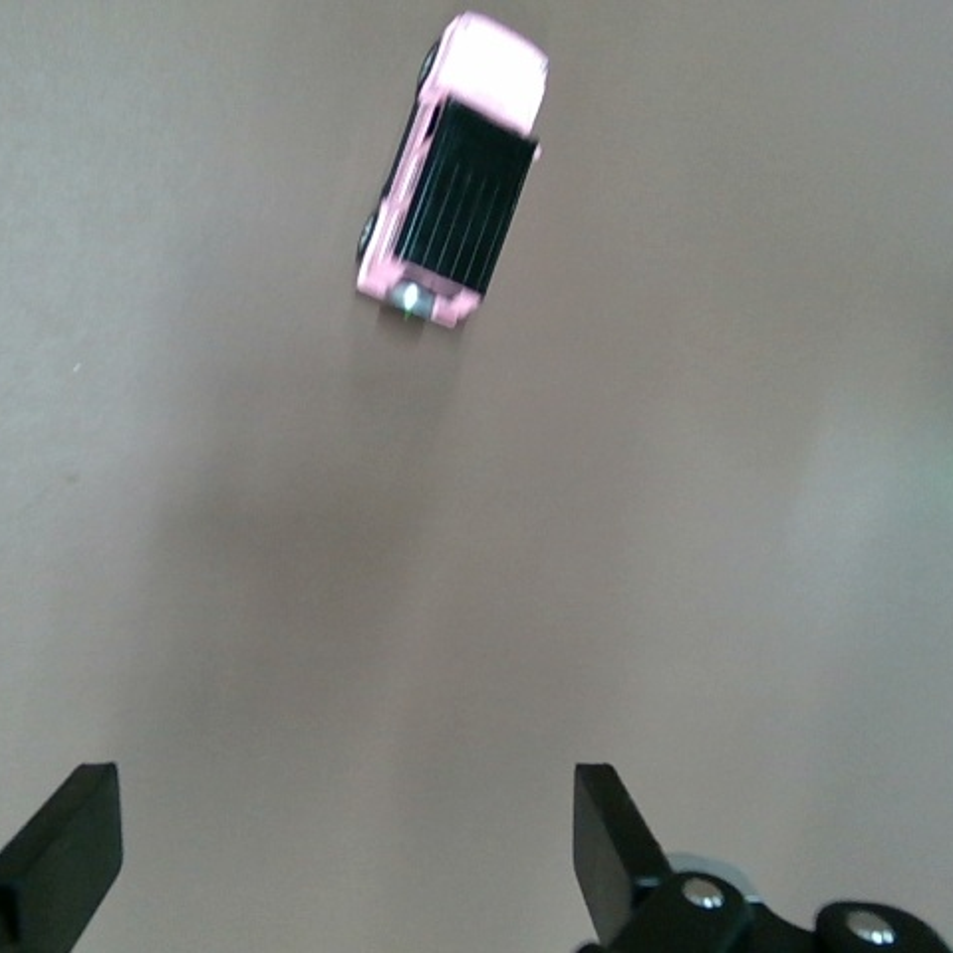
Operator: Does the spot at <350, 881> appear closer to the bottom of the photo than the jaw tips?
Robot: Yes.
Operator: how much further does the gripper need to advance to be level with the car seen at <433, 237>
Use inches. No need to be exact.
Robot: Roughly 6 in.
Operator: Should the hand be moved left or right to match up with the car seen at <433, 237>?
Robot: right
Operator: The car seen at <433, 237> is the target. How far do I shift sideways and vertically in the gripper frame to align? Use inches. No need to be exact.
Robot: 1 in to the right; 6 in up.
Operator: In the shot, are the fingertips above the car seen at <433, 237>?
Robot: No.
